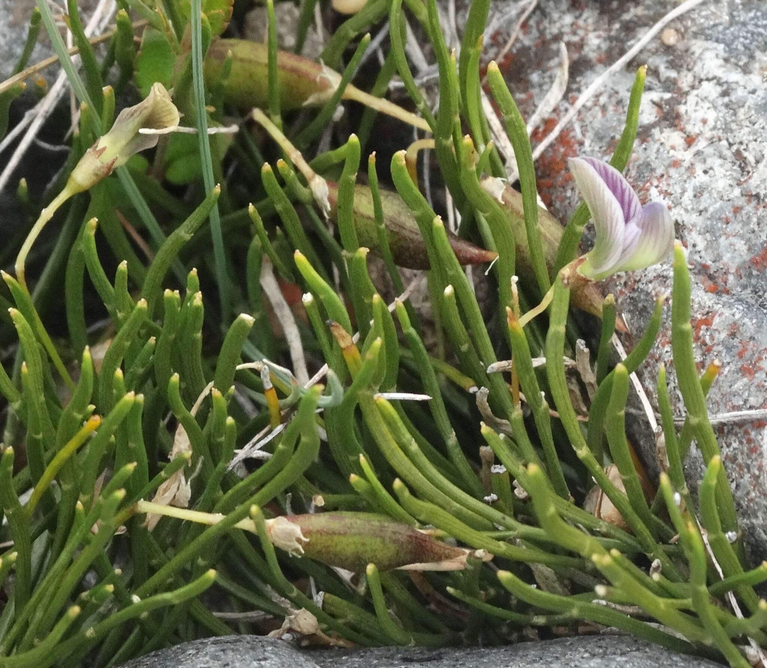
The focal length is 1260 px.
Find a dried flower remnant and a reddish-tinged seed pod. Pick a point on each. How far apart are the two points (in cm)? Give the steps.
Dried flower remnant: at (109, 155), depth: about 10.7 cm
Reddish-tinged seed pod: at (364, 212), depth: about 11.5 cm
Difference in the image plane: about 2.2 cm
Depth difference = 11.5 - 10.7 = 0.8 cm
Distance = sqrt(difference in the image plane^2 + depth difference^2) = sqrt(2.2^2 + 0.8^2) = 2.3 cm
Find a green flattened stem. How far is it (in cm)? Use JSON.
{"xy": [694, 386], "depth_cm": 9.3}
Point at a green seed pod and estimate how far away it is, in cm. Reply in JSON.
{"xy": [289, 81], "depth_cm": 12.6}
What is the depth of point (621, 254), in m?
0.101
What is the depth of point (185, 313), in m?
0.104
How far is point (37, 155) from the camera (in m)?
0.136
